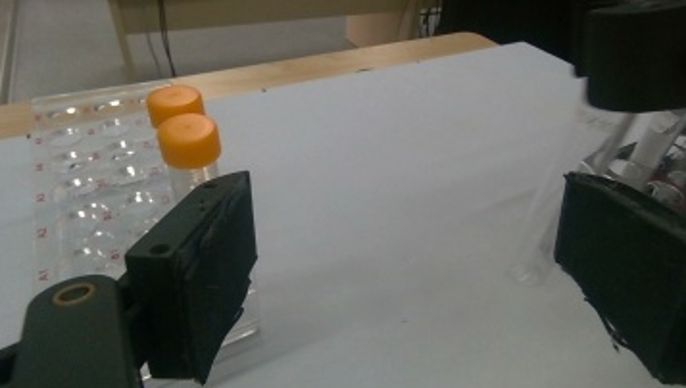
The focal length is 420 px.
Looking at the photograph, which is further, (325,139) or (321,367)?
(325,139)

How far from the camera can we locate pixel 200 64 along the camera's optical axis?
2.016 m

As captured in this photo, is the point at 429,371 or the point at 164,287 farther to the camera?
the point at 429,371

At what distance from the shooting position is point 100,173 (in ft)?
0.689

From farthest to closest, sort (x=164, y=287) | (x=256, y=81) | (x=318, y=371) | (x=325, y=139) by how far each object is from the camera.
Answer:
(x=256, y=81)
(x=325, y=139)
(x=318, y=371)
(x=164, y=287)

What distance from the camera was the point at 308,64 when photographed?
1.742 feet

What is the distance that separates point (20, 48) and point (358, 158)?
2.382 m

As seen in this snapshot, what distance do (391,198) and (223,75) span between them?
284mm

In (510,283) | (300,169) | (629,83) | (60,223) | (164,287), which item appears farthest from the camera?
(300,169)

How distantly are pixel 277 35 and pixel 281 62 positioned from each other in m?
1.995

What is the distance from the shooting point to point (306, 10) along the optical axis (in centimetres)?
158.3

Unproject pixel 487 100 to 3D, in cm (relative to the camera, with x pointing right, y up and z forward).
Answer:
(15.7, 10.2, 44.6)

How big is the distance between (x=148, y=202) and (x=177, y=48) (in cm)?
220.3

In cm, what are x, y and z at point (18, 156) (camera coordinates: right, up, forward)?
(-24.5, 2.8, 32.5)

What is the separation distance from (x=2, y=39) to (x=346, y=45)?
5.584 feet

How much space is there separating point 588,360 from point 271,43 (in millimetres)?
2294

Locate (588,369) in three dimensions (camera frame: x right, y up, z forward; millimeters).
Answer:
(132, -94, 217)

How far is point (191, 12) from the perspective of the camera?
4.635 ft

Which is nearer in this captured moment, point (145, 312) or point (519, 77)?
point (145, 312)

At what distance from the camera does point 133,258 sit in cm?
6.6

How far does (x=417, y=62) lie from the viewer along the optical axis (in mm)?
511

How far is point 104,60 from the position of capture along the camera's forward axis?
2009 millimetres

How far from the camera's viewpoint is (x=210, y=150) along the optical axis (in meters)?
0.152
